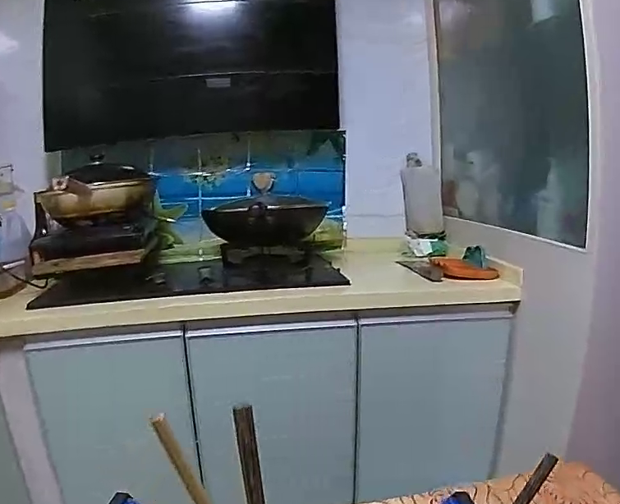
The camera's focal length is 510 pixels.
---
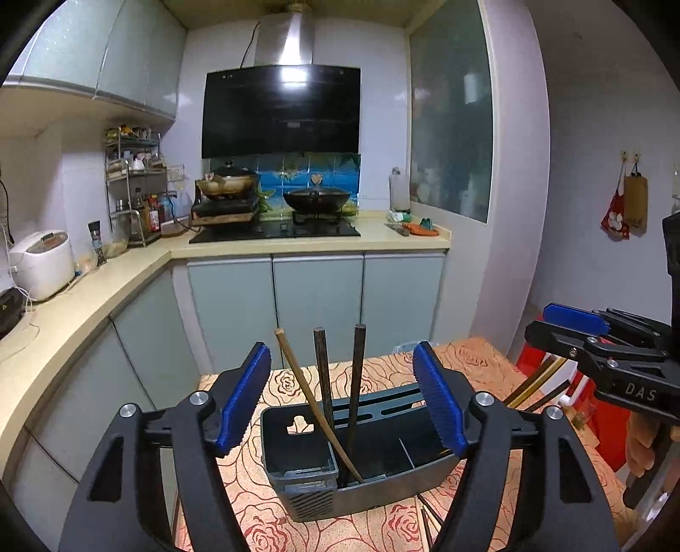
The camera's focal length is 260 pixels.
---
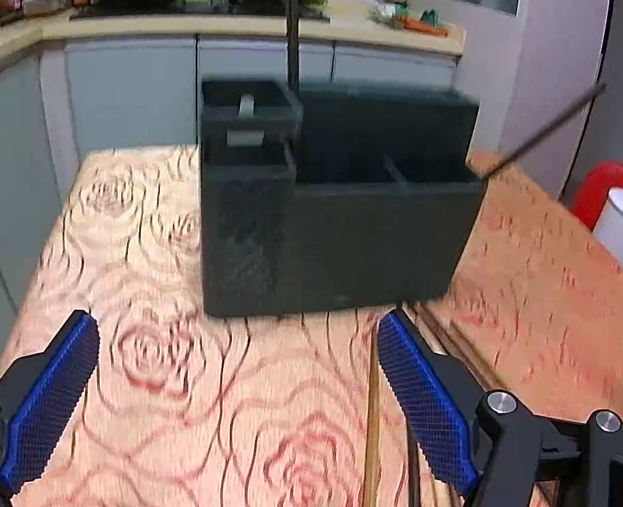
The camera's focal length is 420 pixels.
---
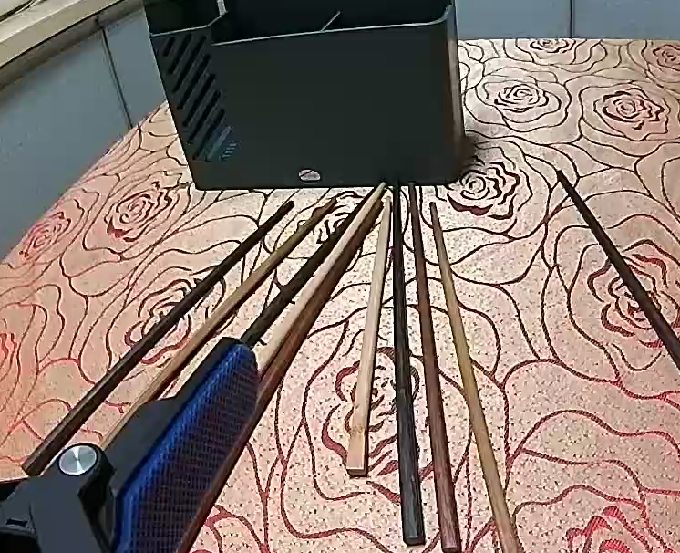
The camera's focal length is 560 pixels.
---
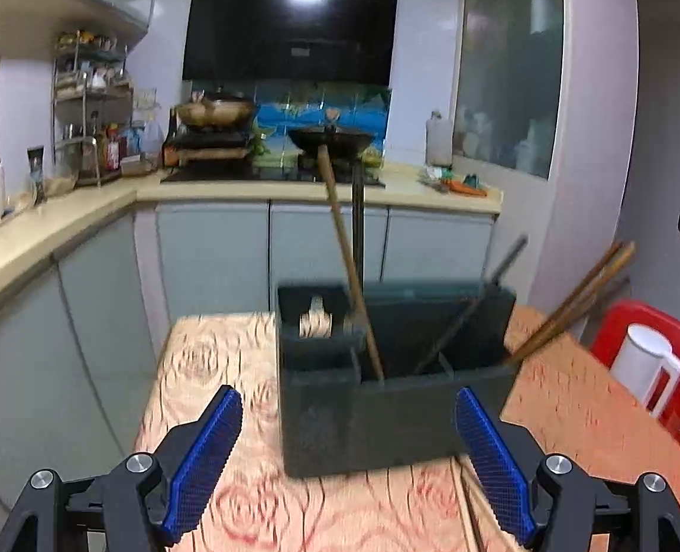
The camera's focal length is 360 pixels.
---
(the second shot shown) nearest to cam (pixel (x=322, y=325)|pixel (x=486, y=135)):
pixel (x=486, y=135)
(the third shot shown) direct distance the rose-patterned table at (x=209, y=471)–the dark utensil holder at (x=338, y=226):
0.6 feet
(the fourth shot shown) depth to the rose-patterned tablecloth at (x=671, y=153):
1.1 feet
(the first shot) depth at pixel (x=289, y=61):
4.6 feet
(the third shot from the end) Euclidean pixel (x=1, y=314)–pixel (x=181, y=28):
2.8 feet
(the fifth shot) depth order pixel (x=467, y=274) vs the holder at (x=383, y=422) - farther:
pixel (x=467, y=274)
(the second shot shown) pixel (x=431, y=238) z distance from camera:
3.6 feet
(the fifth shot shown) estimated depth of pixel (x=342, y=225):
0.8 feet
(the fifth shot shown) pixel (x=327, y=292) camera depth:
1.0 feet
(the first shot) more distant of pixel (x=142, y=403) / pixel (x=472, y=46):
pixel (x=472, y=46)
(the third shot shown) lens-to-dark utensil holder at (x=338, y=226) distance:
0.9 feet
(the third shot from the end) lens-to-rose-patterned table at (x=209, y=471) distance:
0.7 feet
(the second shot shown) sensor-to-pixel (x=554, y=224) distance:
5.3 feet
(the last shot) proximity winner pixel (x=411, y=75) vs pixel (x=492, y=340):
pixel (x=492, y=340)
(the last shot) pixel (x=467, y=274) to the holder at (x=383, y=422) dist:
3.5 feet
